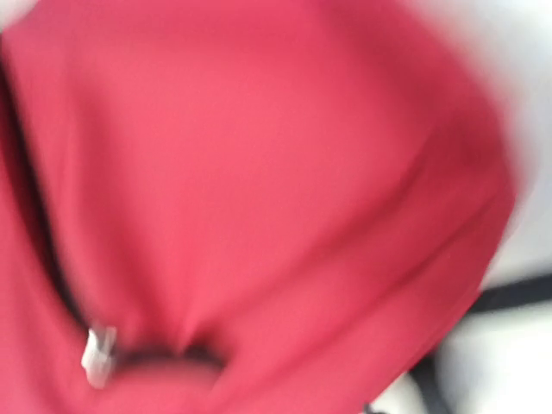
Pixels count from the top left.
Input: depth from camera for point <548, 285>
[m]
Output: 0.230 metres
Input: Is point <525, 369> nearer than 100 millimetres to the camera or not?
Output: no
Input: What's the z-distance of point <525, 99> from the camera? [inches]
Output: 9.4 inches
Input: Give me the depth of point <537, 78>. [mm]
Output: 240 millimetres
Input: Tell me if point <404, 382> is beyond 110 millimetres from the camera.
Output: yes
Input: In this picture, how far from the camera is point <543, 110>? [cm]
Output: 23.8 centimetres
